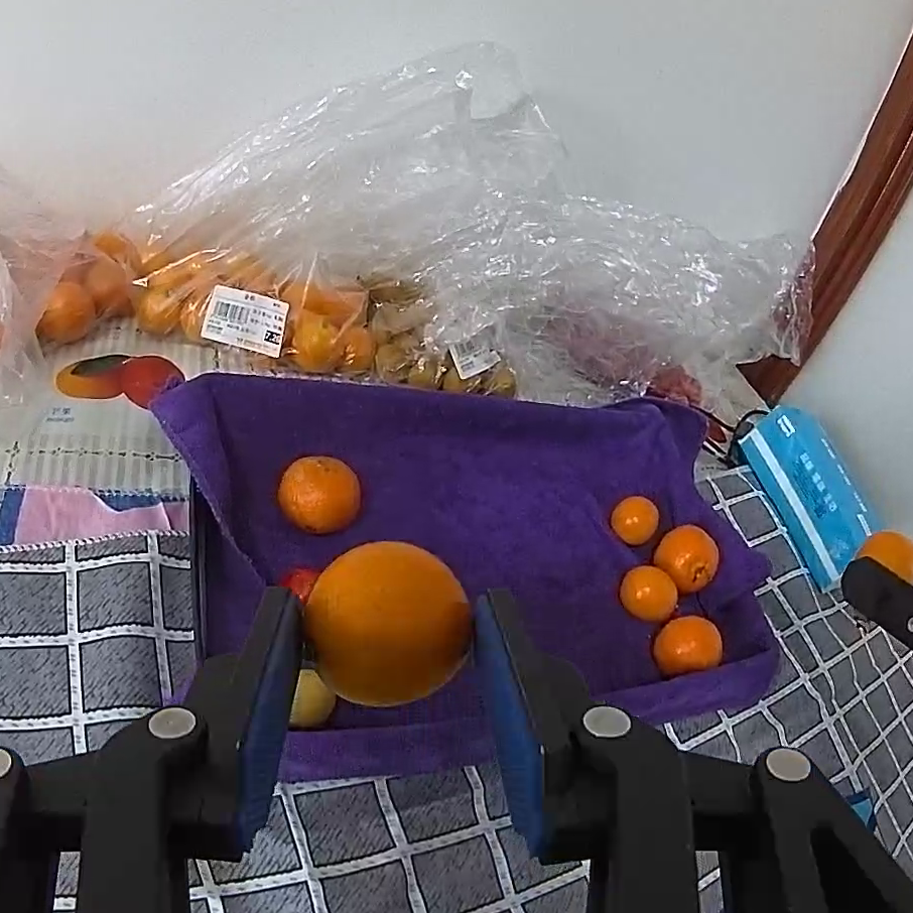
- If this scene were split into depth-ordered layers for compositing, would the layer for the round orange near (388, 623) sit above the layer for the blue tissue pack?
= yes
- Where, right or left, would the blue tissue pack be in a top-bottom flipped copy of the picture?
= right
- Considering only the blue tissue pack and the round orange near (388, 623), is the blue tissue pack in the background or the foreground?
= the background
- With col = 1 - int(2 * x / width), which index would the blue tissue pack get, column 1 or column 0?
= column 0
